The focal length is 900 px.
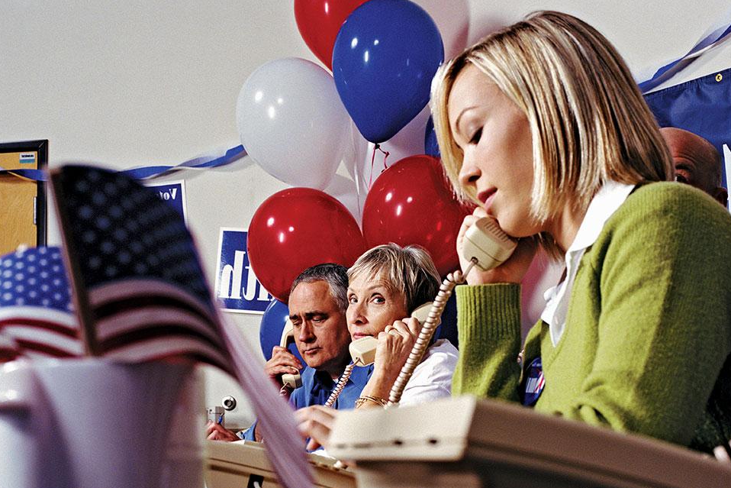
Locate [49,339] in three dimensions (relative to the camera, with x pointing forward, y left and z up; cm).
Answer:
(41, 14, -4)

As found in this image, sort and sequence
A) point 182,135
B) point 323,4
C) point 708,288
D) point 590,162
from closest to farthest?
point 708,288, point 590,162, point 323,4, point 182,135

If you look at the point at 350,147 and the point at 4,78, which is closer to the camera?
the point at 350,147

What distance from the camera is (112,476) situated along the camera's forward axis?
35cm

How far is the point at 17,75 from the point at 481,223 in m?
3.62

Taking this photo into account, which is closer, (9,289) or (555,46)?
(9,289)

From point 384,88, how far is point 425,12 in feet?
0.90

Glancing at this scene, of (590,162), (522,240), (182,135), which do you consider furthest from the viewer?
(182,135)

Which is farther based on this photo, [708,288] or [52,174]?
[708,288]

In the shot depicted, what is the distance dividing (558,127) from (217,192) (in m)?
2.96

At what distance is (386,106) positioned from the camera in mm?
2565

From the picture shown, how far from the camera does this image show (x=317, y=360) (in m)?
2.73

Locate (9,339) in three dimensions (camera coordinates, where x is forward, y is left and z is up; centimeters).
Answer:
(40, 16, -4)

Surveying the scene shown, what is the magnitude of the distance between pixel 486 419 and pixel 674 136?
1.97 meters

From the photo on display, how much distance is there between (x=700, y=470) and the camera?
1.16 ft

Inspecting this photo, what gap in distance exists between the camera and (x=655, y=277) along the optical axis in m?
0.73

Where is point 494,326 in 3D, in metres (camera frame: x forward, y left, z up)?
(1.26, -0.18, -0.12)

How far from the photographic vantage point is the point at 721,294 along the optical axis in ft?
2.41

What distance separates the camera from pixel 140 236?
1.20 ft

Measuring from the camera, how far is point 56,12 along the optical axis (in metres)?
4.36

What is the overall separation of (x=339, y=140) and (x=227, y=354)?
8.57ft

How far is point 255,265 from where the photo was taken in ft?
9.60

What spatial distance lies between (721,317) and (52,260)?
518 millimetres
